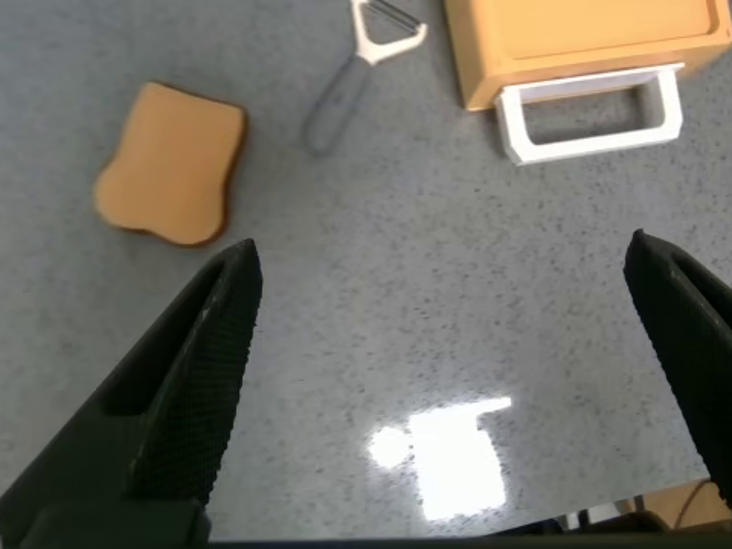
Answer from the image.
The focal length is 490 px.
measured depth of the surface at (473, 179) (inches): 16
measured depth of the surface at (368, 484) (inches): 16
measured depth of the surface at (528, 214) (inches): 16
